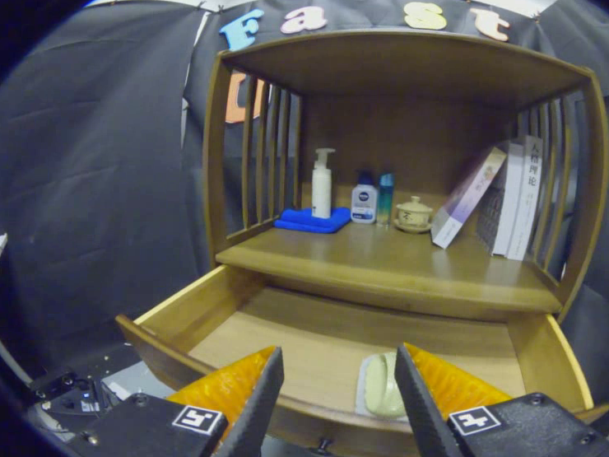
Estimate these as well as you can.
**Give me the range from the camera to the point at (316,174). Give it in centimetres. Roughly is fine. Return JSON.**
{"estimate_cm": 61}

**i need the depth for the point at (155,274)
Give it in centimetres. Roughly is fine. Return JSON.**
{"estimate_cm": 105}

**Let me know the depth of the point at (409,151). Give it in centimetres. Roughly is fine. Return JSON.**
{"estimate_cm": 57}

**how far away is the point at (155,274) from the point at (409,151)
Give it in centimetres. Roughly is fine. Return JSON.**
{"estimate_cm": 113}

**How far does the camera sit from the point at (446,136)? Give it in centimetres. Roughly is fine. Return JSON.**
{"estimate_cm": 52}

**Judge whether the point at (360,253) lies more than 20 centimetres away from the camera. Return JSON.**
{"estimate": true}

